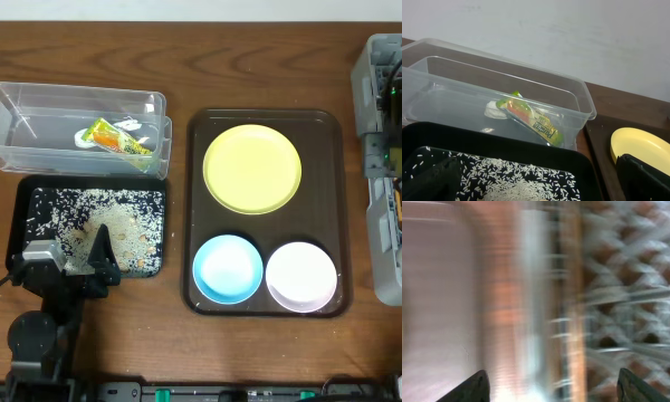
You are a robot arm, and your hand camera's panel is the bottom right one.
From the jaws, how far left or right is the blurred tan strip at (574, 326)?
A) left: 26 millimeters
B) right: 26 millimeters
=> B
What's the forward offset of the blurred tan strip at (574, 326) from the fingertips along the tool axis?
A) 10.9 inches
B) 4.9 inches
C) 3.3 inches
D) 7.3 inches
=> B
